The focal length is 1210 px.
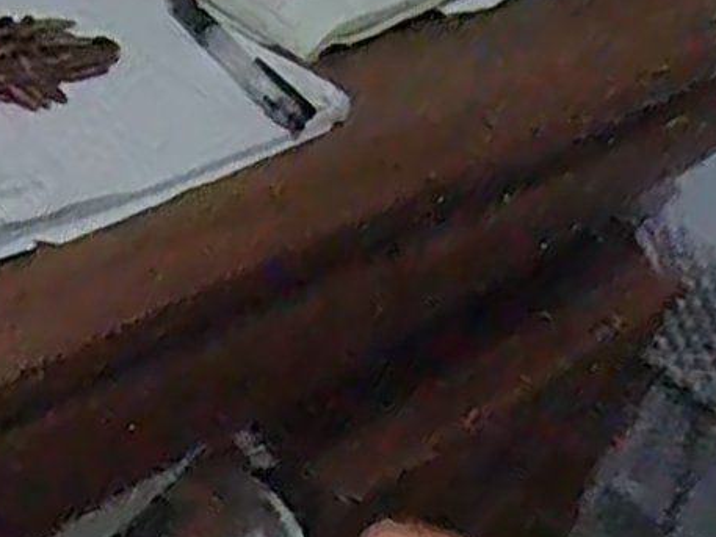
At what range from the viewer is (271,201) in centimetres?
49.7

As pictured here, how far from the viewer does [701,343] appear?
841 mm

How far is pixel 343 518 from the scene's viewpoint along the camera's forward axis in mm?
687

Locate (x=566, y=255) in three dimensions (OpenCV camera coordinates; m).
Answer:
(0.144, -0.009, 0.851)

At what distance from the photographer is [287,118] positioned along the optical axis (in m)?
0.51

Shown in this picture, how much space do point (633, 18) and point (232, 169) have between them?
346mm

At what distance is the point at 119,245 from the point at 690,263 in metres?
0.49

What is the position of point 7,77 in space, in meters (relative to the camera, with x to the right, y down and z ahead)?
(-0.151, -0.082, 0.515)

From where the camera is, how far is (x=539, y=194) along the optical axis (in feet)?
2.73

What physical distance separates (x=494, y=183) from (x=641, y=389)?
185mm

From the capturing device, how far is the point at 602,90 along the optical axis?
0.77 m

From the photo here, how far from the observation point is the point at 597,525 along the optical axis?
2.983 feet

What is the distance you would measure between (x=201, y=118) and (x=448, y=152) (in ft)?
1.17

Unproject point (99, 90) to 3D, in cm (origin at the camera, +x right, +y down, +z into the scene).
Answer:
(-11.2, -7.8, 52.2)

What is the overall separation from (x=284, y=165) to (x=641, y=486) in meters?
0.49

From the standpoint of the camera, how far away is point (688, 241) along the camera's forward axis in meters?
0.82

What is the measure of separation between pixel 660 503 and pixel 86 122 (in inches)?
21.96

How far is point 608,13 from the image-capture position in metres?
0.73
